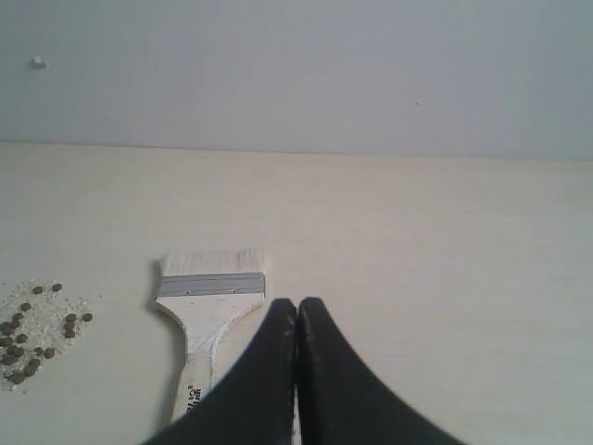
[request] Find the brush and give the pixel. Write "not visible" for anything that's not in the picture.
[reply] <211, 300>
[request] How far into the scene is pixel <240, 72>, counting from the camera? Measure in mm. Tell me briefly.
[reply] Roughly 633mm from the viewpoint.
